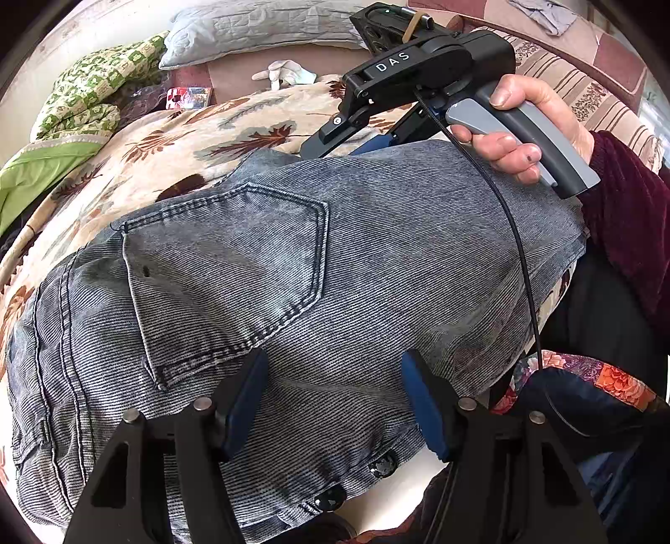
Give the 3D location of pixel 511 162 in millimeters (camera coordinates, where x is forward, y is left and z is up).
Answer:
(139, -131, 93)

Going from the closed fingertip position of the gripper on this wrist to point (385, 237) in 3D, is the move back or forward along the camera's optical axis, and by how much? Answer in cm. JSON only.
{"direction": "forward", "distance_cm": 2.4}

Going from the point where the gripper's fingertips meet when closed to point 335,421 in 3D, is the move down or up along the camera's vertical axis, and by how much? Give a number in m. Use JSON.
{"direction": "down", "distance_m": 0.022}

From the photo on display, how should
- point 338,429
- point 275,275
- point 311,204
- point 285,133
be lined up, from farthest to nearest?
point 285,133 → point 311,204 → point 275,275 → point 338,429

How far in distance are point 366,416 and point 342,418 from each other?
0.011 meters

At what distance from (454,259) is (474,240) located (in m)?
0.031

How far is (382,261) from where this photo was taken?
14.8 cm

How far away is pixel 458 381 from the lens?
11.8 cm

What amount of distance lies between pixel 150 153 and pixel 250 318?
0.379 meters

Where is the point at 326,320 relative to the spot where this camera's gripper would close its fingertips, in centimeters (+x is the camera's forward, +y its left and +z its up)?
(-0.4, 0.3, 1.9)

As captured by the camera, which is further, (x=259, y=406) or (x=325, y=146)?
(x=325, y=146)

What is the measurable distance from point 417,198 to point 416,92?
0.081m

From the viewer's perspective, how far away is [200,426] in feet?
0.203

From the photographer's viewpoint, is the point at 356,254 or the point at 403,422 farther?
the point at 356,254

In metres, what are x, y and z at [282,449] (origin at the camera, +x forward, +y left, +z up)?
(0.090, 0.021, -0.067)

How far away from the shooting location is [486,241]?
0.167m

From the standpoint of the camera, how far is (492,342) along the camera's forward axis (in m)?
0.133

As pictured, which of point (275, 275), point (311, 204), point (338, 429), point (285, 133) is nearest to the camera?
point (338, 429)

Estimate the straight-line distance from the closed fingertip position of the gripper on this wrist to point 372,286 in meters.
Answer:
0.043

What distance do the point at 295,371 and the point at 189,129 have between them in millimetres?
460

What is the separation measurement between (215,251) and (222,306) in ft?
0.111

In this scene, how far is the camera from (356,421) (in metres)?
0.100

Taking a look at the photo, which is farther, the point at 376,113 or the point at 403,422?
the point at 376,113

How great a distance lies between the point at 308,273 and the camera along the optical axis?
138 millimetres

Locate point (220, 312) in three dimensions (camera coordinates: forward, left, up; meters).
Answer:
(0.119, 0.056, -0.012)

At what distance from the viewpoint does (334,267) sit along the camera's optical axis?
14.3 cm

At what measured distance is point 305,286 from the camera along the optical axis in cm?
13.5
